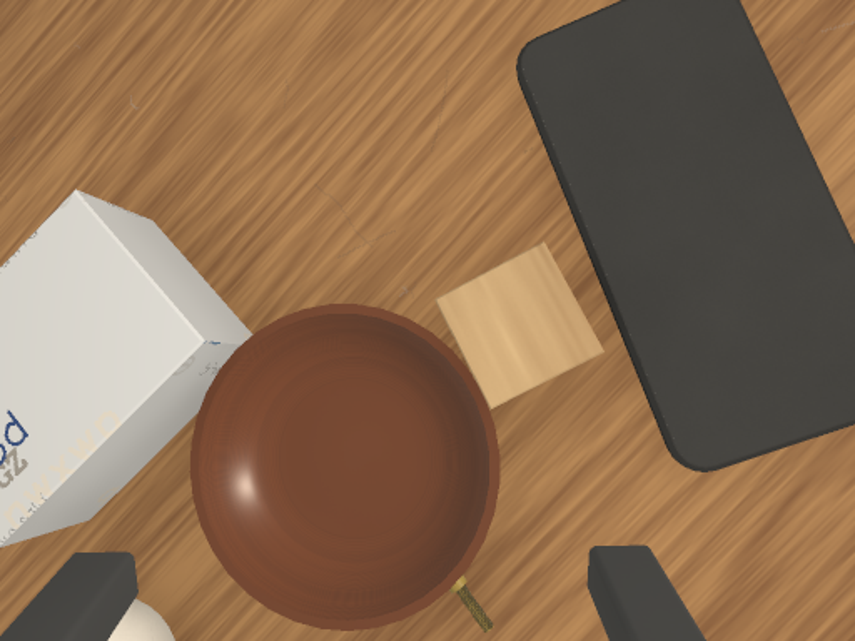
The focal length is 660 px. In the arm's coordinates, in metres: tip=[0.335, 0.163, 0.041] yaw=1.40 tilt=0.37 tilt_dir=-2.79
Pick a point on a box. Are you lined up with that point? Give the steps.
Box: at (97, 361)
Where the gripper would land: (445, 484)
Error right in the picture ≈ -0.097 m
Error up in the picture ≈ 0.039 m
Picture right, in the arm's axes = (cos(yaw), sin(yaw)) = (cos(1.40), sin(1.40)) = (0.170, 0.985)
Picture up, in the arm's axes = (-sin(yaw), cos(yaw)) = (-0.985, 0.170)
Move = error right × picture right + error up × picture up = -0.097 × (0.170, 0.985) + 0.039 × (-0.985, 0.170) = (-0.055, -0.089) m
Target = tip + move = (0.335, 0.163) + (-0.055, -0.089) = (0.280, 0.074) m
Length of the move = √((-0.055)² + (-0.089)²) = 0.105 m
Lined up (within 0.02 m)? 0.105 ≥ 0.02, so no
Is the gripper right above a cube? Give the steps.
Cube: at (518, 326)
Where the gripper would land: (445, 484)
Error right in the picture ≈ 0.025 m
Error up in the picture ≈ 0.047 m
Picture right, in the arm's axes = (cos(yaw), sin(yaw)) = (cos(1.40), sin(1.40)) = (0.170, 0.985)
Picture up, in the arm's axes = (-sin(yaw), cos(yaw)) = (-0.985, 0.170)
Move = error right × picture right + error up × picture up = 0.025 × (0.170, 0.985) + 0.047 × (-0.985, 0.170) = (-0.042, 0.033) m
Target = tip + move = (0.335, 0.163) + (-0.042, 0.033) = (0.293, 0.196) m
Length of the move = √((-0.042)² + 0.033²) = 0.053 m
Lined up (within 0.02 m)? 0.053 ≥ 0.02, so no
